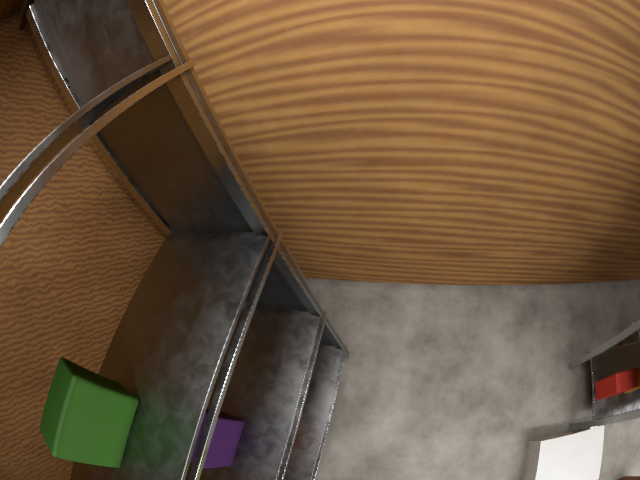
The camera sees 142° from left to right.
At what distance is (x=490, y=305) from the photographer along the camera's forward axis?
61.32 inches

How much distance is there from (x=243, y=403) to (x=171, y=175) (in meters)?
0.903

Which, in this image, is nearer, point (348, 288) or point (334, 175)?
point (334, 175)

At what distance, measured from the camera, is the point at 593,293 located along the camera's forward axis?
1235mm

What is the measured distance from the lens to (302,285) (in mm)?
893

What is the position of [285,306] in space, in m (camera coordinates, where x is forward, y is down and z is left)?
(1.118, 0.296, 0.154)

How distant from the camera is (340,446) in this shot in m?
1.249

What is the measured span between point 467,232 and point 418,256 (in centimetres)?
37.6

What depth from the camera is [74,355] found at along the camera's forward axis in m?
1.235

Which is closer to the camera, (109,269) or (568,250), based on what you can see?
(568,250)

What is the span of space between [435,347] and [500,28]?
1.760 metres

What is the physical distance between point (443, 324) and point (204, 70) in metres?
2.042

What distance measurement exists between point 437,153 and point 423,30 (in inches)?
20.84

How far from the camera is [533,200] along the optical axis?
1.002m

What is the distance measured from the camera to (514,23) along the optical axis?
18.51 inches

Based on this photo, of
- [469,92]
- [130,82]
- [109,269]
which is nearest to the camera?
[130,82]

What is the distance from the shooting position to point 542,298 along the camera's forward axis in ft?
4.671

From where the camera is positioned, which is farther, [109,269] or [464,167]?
[109,269]

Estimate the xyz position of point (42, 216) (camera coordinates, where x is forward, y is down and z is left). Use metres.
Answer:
(1.072, -0.168, 1.987)

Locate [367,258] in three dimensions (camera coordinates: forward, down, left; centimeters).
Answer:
(173.6, 12.6, -32.3)

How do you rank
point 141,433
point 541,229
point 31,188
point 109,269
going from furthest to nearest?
point 109,269 → point 541,229 → point 141,433 → point 31,188

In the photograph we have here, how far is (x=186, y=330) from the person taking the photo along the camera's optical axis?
1.805 feet

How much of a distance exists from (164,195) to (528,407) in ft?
7.194
